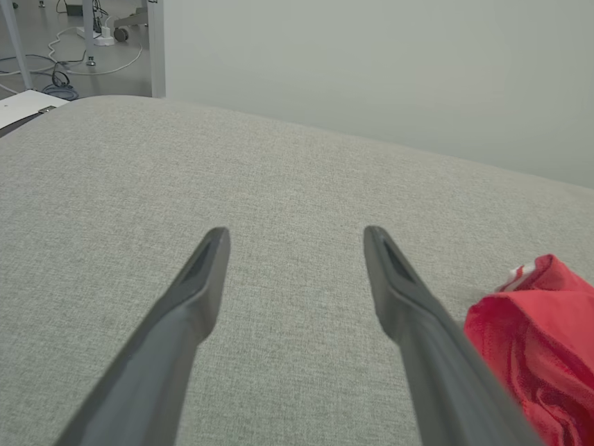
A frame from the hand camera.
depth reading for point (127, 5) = 226.0 centimetres
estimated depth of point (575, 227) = 37.5 centimetres
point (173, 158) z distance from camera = 32.7 centimetres
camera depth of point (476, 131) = 69.5 centimetres
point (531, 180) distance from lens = 46.9 centimetres
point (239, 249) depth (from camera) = 25.3 centimetres
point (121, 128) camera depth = 36.1 centimetres
